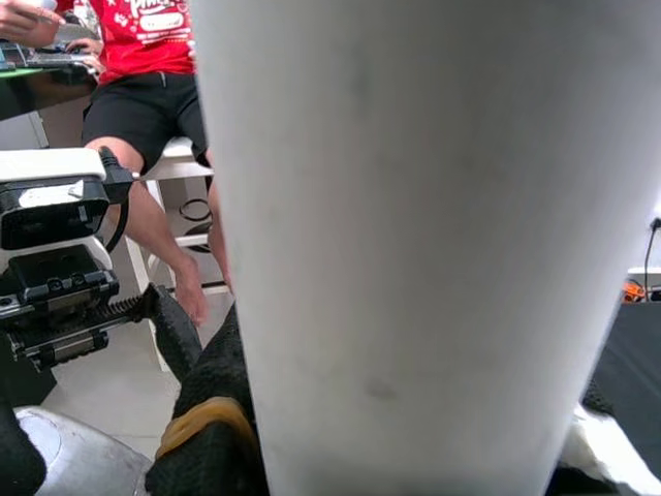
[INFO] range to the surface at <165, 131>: 965 millimeters
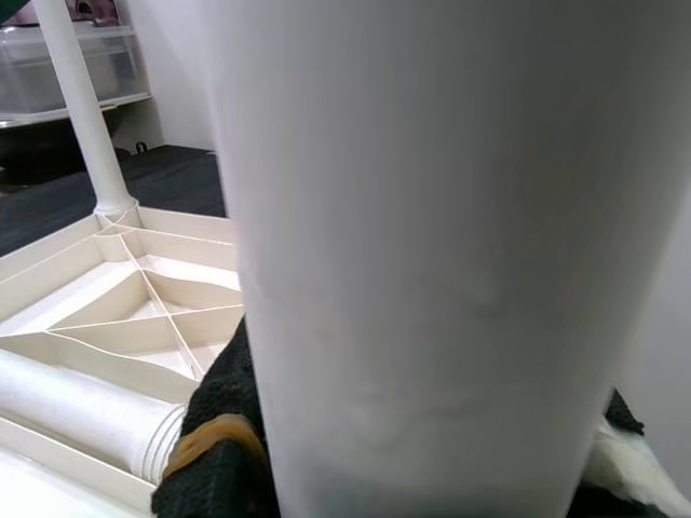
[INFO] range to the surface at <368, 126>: 49 millimeters
